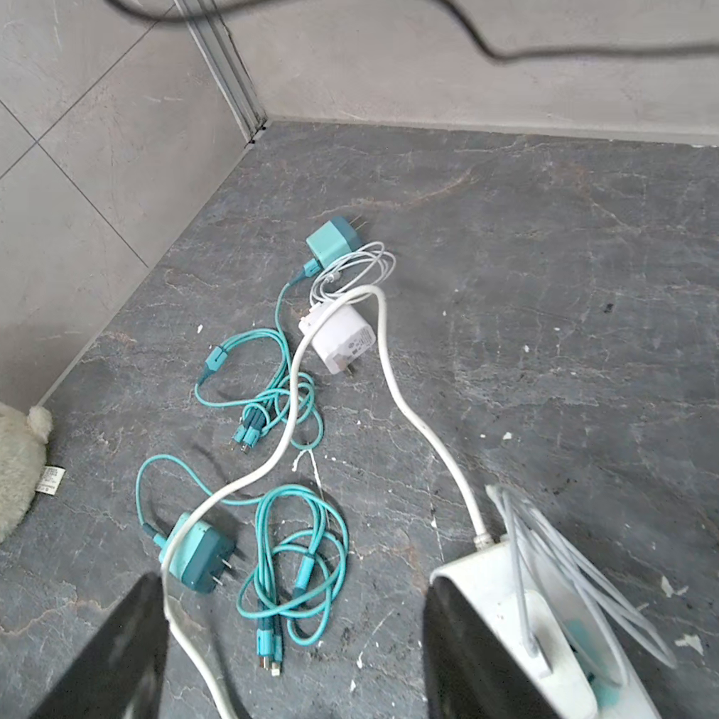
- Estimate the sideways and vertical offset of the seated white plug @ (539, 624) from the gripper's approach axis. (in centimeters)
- Right 11.4 cm, then down 13.5 cm
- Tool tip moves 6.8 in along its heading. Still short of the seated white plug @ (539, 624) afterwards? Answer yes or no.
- No
